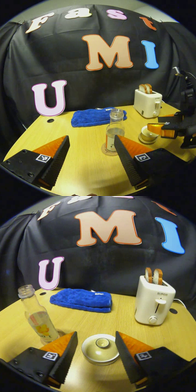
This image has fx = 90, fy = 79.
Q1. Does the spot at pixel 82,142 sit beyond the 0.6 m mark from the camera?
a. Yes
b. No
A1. b

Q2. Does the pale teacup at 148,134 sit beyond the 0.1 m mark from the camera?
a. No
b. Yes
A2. b

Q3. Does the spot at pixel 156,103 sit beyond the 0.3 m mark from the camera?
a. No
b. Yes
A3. b

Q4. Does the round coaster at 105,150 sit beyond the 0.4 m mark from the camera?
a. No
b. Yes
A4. a

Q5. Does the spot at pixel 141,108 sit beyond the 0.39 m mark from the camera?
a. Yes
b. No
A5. a

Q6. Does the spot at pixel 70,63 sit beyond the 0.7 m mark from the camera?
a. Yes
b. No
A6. b

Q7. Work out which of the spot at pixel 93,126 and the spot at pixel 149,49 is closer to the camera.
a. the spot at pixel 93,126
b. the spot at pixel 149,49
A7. a

